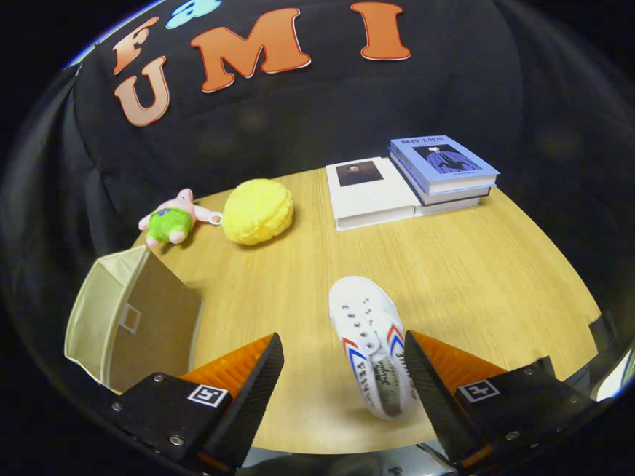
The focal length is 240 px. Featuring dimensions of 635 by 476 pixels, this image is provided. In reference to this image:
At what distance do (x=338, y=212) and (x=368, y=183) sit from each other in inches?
5.21

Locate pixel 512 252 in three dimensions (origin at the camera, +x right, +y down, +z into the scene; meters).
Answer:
(0.350, 0.029, 0.327)

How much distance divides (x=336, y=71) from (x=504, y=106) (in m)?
0.604

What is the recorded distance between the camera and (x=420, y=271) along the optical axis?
0.350m

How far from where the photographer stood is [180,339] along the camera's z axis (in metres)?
0.299

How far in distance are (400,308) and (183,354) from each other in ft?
1.130

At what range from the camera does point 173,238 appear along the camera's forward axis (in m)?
0.513

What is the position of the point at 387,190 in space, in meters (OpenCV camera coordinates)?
(0.146, -0.117, 0.484)

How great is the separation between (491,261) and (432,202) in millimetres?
173

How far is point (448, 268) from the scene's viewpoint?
34.2 cm

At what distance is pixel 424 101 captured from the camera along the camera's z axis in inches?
22.49

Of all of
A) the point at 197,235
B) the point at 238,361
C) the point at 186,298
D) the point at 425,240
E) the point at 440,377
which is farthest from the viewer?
the point at 197,235

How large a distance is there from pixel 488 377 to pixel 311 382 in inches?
9.59

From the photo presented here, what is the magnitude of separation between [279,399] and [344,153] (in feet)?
2.441

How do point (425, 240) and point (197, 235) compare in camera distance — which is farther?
point (197, 235)

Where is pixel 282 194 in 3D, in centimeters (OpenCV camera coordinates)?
(-6.8, -9.6, 45.2)

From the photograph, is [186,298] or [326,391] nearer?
[326,391]

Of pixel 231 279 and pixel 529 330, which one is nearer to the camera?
pixel 529 330

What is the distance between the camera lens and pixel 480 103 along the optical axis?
1.765 ft

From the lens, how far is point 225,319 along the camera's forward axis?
13.82 inches

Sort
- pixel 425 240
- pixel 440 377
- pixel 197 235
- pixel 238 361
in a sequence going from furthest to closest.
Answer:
pixel 197 235 → pixel 425 240 → pixel 238 361 → pixel 440 377

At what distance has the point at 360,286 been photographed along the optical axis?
0.295 m

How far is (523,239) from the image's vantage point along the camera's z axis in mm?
340
